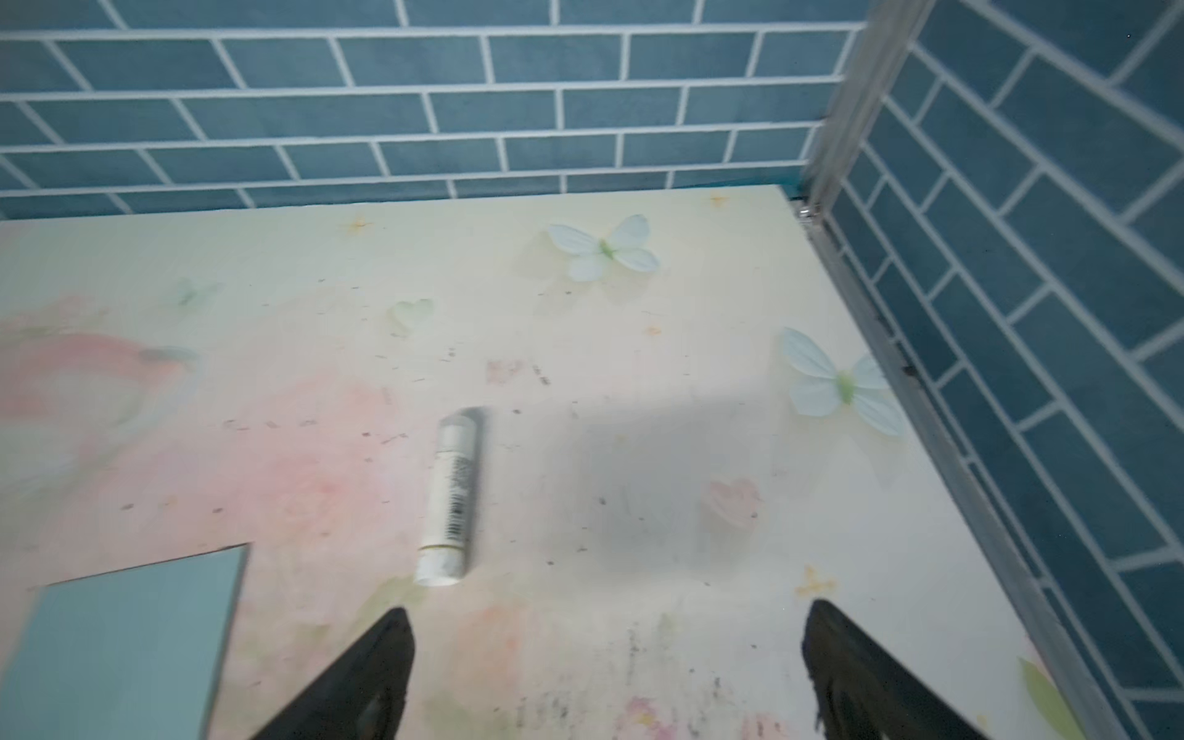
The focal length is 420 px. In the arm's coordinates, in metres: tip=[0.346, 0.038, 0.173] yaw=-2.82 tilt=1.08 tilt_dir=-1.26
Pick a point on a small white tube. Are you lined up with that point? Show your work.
Small white tube: pixel (448, 501)
Going straight down, the gripper lands at: (590, 672)
Offset right in the image ≈ -0.088 m
Offset up in the image ≈ 0.083 m
Image right, in the arm's axes = (cos(yaw), sin(yaw)) = (cos(-2.82), sin(-2.82)) = (-0.949, -0.316)
Image up, in the arm's axes = (-sin(yaw), cos(yaw)) = (0.316, -0.949)
Move = offset right * image right + offset up * image up = -0.088 * (-0.949, -0.316) + 0.083 * (0.316, -0.949) = (0.110, -0.051) m
New position = tip + move = (0.346, 0.038) + (0.110, -0.051) = (0.456, -0.013) m
Length of the move = sqrt(0.110^2 + (-0.051)^2) = 0.121 m
Lined up (within 0.02 m)? 0.121 >= 0.02, so no
